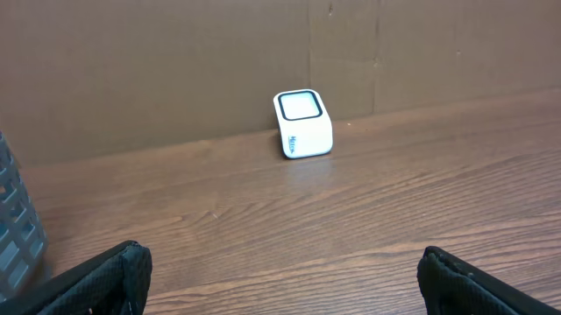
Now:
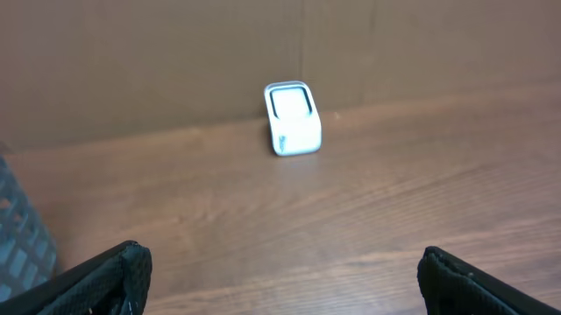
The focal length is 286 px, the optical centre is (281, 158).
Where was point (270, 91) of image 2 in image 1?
[278, 96]
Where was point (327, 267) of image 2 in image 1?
[344, 258]
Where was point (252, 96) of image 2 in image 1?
[260, 109]
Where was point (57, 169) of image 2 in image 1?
[65, 179]
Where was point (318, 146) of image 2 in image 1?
[330, 147]
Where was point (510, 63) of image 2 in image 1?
[525, 67]
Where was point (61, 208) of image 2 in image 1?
[63, 212]
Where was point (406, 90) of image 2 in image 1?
[418, 98]
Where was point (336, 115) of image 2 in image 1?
[347, 123]
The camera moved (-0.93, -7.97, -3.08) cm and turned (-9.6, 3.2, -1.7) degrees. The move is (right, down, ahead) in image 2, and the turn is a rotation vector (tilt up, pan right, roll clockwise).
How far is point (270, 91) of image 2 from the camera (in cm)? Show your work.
Match in image 1: (278, 96)
Lens distortion: small
Without the rotation = (278, 96) rotated by (9.6, -3.2, 1.7) degrees = (264, 43)
Shift in y = 43 - 91 = -48 px
Pixels from centre = 43 - 158 = -115 px
Depth = (focal length · move down - pixels from centre · move ahead) / shift = (286 · (-7.97) - (-115) · (-3.08)) / (-48) = (-2279.42 - 354.2) / (-48) = -2633.62 / (-48) = 54.9 cm
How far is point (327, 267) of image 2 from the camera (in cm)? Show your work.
Match in image 1: (344, 258)
Lens distortion: small
Without the rotation = (344, 258) rotated by (9.6, -3.2, 1.7) degrees = (323, 207)
Shift in y = 207 - 267 = -60 px
Pixels from centre = 207 - 158 = 49 px
Depth = (focal length · move down - pixels from centre · move ahead) / shift = (286 · (-7.97) - 49 · (-3.08)) / (-60) = (-2279.42 - (-150.92)) / (-60) = -2128.5 / (-60) = 35.5 cm
